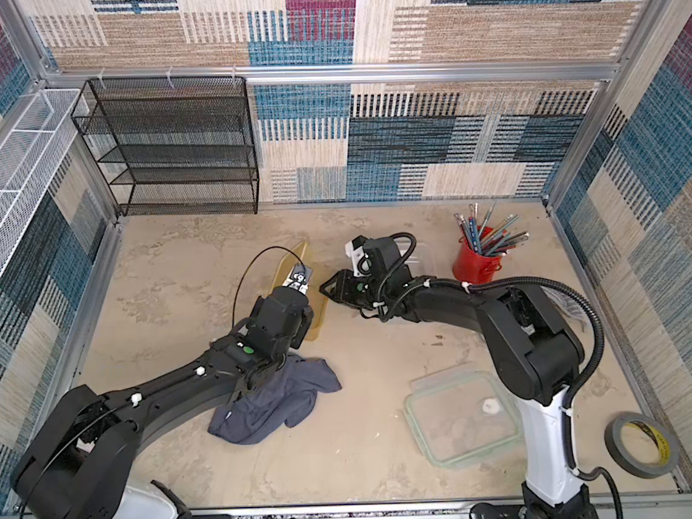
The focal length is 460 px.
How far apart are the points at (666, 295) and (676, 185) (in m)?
0.209
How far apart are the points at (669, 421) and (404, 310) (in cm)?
58.0
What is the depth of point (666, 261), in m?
0.872
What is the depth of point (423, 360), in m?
0.949
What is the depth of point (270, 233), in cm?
118.2
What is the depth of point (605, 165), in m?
1.049
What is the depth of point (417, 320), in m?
0.769
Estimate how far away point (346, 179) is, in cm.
121.8
